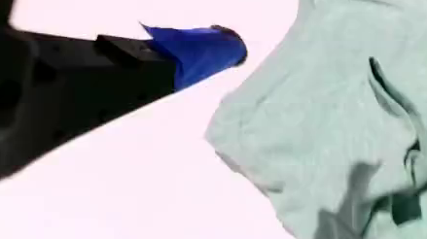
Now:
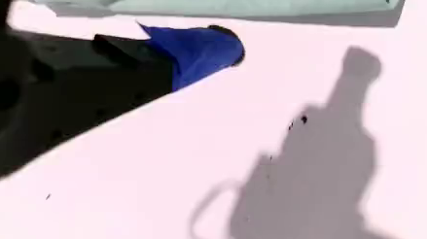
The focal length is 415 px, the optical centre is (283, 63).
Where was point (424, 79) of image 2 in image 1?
out of view
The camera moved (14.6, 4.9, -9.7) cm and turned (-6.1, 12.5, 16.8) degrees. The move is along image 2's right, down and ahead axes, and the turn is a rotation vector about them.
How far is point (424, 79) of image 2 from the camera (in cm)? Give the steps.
Same point in image 1: out of view, so can't triangulate
Estimated depth ≈ 15.3 cm
